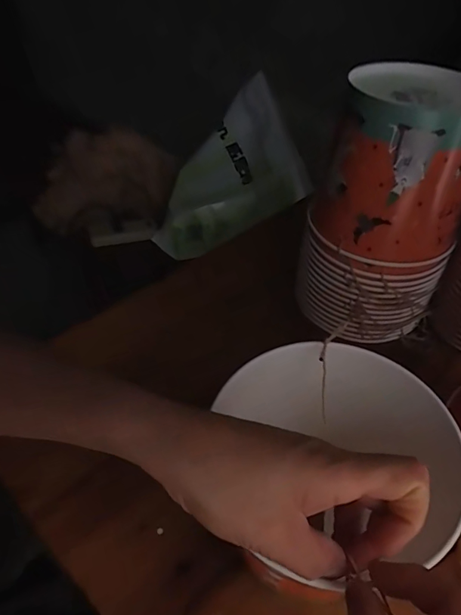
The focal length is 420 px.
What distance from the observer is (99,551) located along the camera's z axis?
1.075 ft

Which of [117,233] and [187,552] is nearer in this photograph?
[187,552]

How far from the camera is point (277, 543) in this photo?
0.173 metres

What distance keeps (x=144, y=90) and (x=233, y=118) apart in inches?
15.43

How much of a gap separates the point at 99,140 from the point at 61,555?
0.831m

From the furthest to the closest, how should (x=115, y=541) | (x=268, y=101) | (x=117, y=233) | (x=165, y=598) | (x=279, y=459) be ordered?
(x=117, y=233), (x=268, y=101), (x=115, y=541), (x=165, y=598), (x=279, y=459)

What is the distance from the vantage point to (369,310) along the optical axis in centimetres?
44.7

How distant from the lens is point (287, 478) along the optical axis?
0.575ft

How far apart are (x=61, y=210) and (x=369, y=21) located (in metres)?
0.764

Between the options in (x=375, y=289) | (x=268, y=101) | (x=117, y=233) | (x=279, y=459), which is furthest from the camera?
(x=117, y=233)

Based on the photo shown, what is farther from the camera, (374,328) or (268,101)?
(268,101)

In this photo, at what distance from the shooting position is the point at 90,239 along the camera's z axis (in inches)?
38.12

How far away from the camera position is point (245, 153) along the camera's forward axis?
0.867 metres

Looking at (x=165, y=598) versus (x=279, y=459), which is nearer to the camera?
(x=279, y=459)

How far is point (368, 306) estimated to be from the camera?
1.453 feet

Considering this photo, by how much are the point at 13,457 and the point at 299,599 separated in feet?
0.922

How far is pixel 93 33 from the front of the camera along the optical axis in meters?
0.847

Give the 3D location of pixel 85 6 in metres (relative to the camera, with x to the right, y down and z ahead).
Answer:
(-0.223, -0.468, 0.738)

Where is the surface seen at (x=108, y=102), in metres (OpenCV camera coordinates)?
(-0.289, -0.491, 1.108)

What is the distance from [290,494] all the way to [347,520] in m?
0.068

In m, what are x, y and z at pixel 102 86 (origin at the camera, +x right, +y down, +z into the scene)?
(-0.287, -0.499, 1.052)

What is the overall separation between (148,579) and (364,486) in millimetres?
225

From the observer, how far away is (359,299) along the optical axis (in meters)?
0.438
